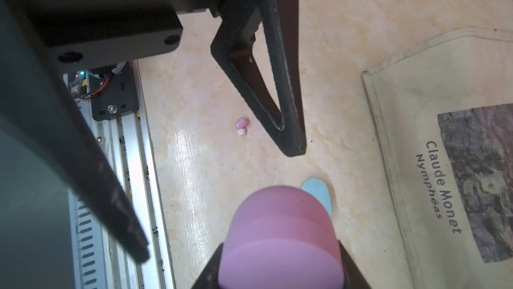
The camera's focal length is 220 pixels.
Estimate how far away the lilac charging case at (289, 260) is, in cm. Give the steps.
True size ≈ 3.8 cm
Edges: (221, 260), (340, 260)
Apparent size = 340 − 221 = 119 px
Distance from the camera = focal length × true size ÷ apparent size = 220 × 3.8 ÷ 119 = 7.0 cm
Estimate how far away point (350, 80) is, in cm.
38.9
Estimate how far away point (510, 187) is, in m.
0.263
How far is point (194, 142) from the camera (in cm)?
36.1
